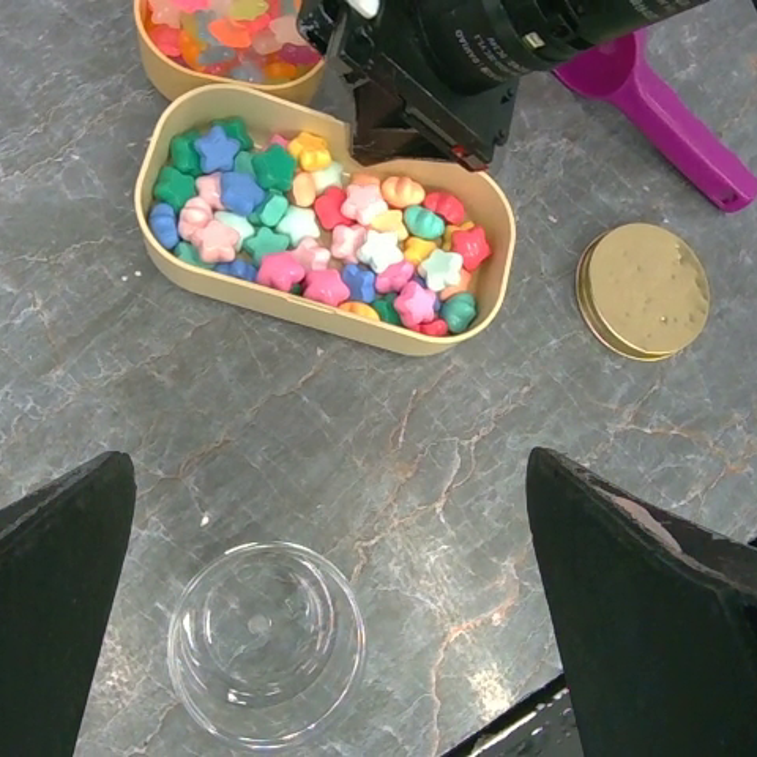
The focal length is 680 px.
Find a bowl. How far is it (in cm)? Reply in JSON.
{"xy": [276, 117], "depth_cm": 35.6}
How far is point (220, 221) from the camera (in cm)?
34.5
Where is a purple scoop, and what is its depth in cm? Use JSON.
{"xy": [611, 74], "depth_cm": 40.6}
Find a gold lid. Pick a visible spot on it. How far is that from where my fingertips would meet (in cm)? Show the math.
Where the fingertips would meet: at (326, 466), depth ~ 14.9 cm
Gold lid: at (642, 287), depth ~ 40.4 cm
Ahead = object depth - fingertip depth = 40.4 - 14.9 = 25.5 cm
Right of the fingertips ~ 18.4 cm
Down from the fingertips ~ -7.4 cm
Straight-line distance = sqrt(ahead**2 + right**2 + down**2) = sqrt(25.5**2 + 18.4**2 + (-7.4)**2) = 32.3 cm
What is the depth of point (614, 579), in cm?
10.1
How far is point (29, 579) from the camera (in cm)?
9.7
